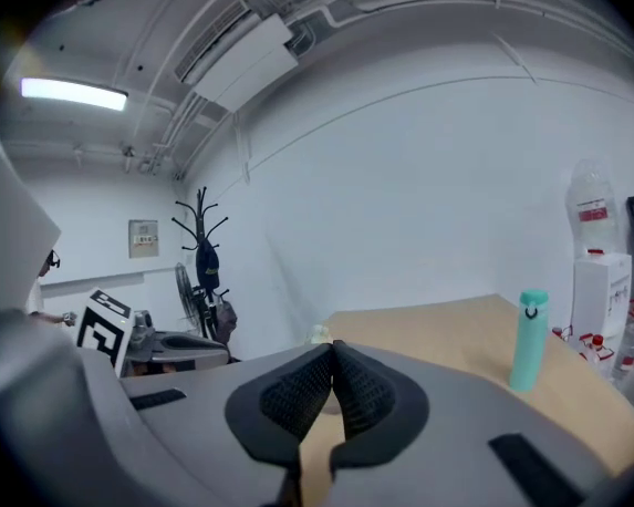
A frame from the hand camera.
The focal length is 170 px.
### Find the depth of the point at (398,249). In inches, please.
39.9 inches

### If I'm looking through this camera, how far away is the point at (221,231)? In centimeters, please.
205.2 centimeters

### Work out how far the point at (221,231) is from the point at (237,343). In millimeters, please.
1473 millimeters

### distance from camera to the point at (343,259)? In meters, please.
1.211 meters

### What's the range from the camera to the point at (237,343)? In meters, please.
1.970 meters

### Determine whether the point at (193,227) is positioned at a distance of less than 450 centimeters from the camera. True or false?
true

